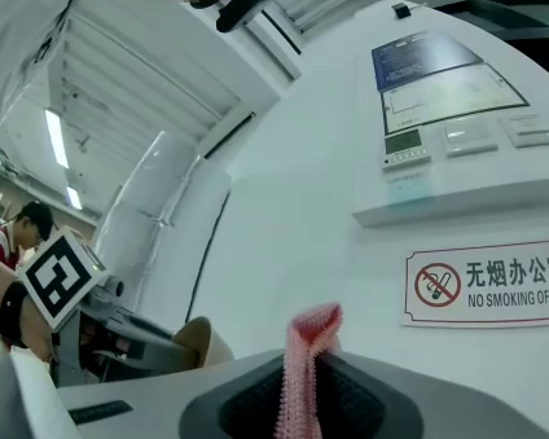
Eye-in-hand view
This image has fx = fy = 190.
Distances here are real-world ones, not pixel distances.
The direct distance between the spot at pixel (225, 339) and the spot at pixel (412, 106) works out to 72.3 cm.
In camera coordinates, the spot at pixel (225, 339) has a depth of 45.1 cm.
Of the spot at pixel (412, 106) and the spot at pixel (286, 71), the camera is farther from the spot at pixel (286, 71).
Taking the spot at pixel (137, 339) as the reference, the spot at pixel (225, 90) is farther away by 138.1 cm.
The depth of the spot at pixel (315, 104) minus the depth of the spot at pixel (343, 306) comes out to 50.8 cm.
